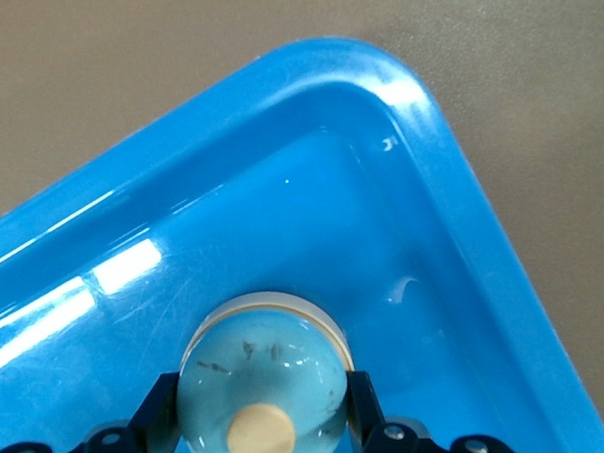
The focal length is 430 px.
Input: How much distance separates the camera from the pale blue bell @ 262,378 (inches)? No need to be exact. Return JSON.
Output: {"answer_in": 5}
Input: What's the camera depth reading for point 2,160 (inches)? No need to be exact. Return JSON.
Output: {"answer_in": 6}
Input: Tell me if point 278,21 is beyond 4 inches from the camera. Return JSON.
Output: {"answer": true}
